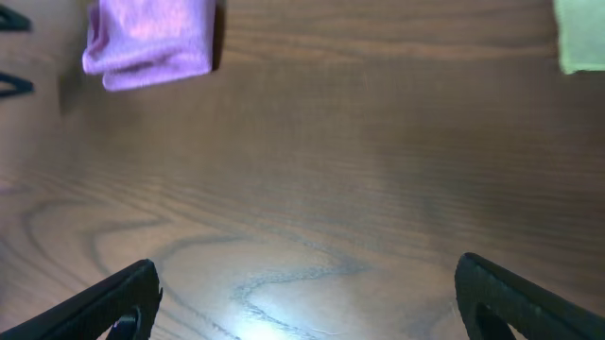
The purple cloth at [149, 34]: nearer than 20 cm to the end effector's fingertips? Return a boolean.
False
